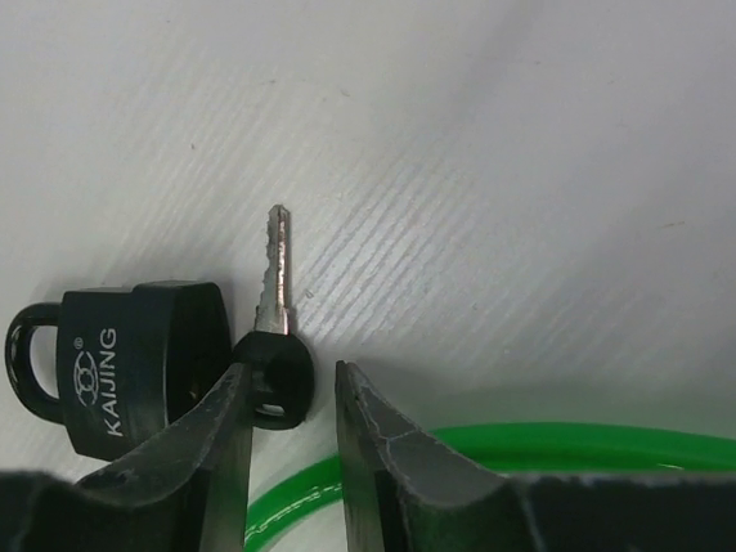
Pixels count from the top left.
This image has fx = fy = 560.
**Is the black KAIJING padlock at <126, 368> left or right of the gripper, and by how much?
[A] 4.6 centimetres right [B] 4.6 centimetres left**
[B] 4.6 centimetres left

